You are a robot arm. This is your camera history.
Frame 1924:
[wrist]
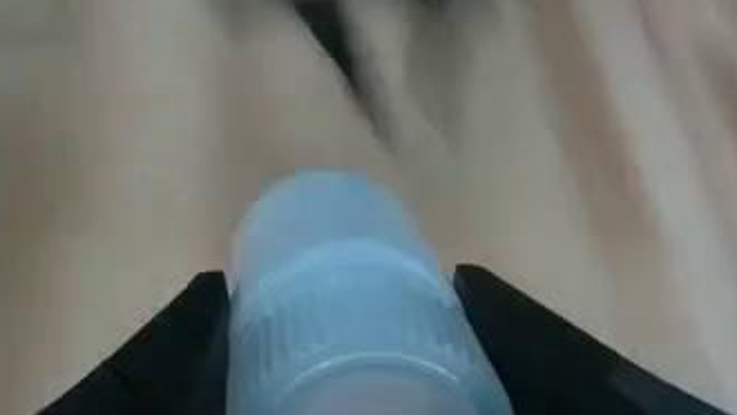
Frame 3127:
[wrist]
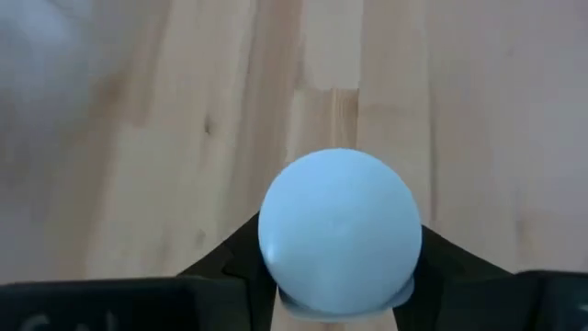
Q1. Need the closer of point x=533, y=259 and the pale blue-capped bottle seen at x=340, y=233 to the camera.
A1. The pale blue-capped bottle seen at x=340, y=233, it seems.

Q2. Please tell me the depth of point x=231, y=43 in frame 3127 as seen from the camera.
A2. Depth: 21.8 cm.

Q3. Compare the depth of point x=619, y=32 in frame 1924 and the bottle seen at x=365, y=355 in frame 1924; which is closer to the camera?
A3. The nearer one is the bottle seen at x=365, y=355 in frame 1924.

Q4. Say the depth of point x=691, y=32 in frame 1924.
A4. Maybe 49.5 cm.

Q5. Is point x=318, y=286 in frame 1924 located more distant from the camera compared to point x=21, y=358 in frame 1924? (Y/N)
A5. N

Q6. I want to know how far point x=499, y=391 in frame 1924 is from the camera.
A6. Roughly 8.0 cm from the viewpoint.

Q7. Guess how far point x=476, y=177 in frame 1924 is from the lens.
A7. About 44.4 cm from the camera.

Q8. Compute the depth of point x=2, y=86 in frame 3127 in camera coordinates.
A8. 25.2 cm.

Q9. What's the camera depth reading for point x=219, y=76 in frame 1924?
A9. Approximately 47.9 cm.

